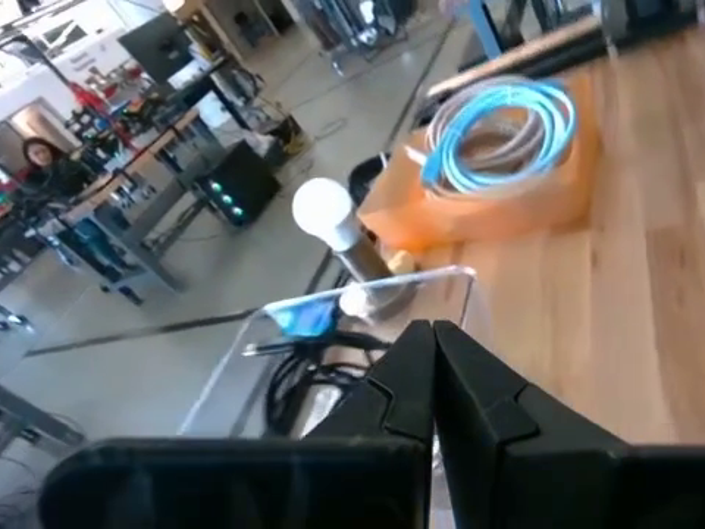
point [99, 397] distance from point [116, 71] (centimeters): 274
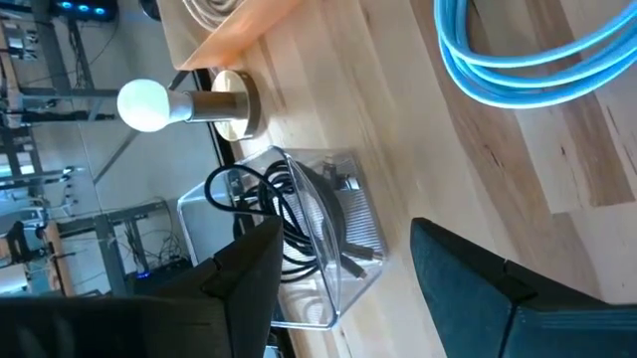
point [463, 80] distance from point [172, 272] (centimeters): 284
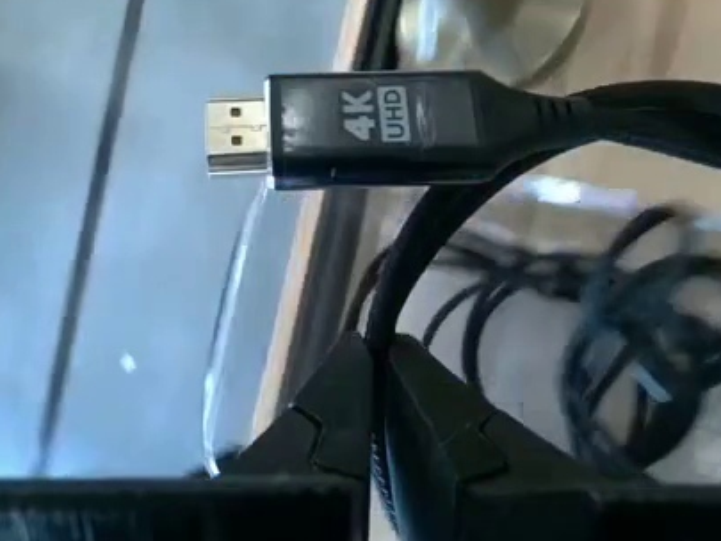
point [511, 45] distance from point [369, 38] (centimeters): 8
